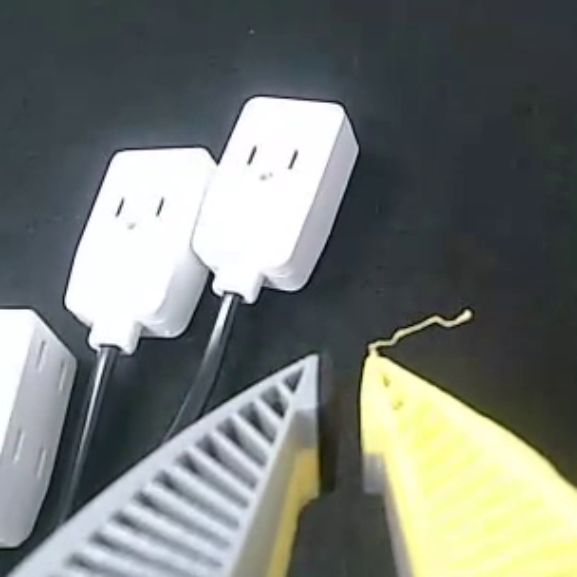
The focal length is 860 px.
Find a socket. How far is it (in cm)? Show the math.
Pixel: (279, 186)
Edge pixels: (239, 293), (307, 101)
Apparent size = √((307 − 239)² + (293 − 101)²) = 204 px
Actual size ≈ 6.0 cm
Depth = focal length × actual size ÷ apparent size = 860 × 6.0 ÷ 204 = 25.3 cm
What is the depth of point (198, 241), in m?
0.232
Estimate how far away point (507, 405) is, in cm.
20.7
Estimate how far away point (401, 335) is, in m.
0.224
